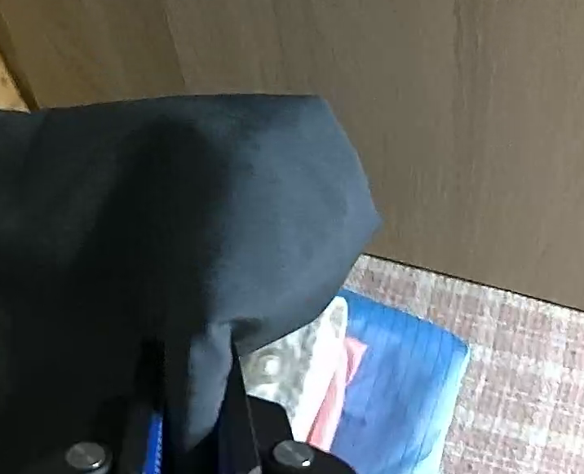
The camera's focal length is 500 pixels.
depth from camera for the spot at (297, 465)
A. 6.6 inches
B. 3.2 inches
B.

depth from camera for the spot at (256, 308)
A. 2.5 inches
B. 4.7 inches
B.

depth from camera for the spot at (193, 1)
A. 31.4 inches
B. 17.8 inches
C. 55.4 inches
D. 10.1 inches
D.

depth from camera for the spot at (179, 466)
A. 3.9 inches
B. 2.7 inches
A.

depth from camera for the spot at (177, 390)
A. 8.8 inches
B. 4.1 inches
B.

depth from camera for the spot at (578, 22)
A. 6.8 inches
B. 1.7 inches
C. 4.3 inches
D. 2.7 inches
A.

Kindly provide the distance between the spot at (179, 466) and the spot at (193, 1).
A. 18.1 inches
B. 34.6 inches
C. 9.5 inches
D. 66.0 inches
C.

